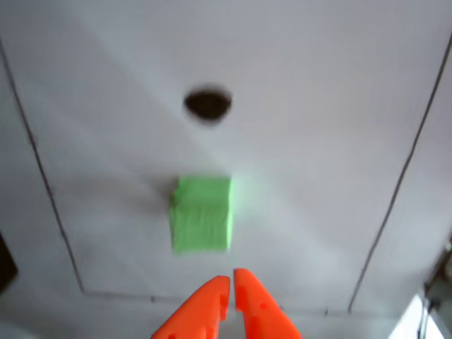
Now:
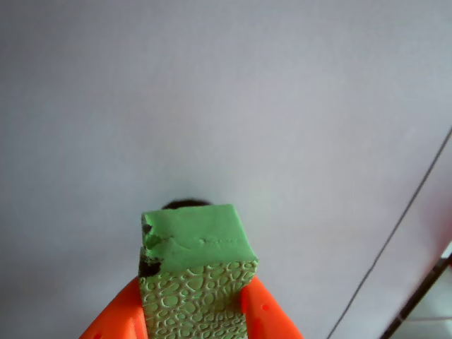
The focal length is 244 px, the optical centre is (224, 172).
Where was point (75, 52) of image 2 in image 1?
out of view
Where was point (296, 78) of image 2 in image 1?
out of view
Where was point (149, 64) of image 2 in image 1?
out of view
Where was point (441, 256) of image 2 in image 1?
out of view
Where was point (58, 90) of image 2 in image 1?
out of view
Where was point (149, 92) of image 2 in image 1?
out of view
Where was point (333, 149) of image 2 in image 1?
out of view
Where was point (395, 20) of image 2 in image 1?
out of view
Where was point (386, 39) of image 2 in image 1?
out of view
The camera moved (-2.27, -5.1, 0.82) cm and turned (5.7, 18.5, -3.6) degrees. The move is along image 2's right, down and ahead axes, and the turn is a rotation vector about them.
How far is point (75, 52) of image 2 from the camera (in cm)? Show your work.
In image 1: out of view, so can't triangulate
Depth ≈ 8.3 cm
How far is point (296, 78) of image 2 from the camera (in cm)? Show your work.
In image 1: out of view, so can't triangulate
Depth ≈ 9.1 cm
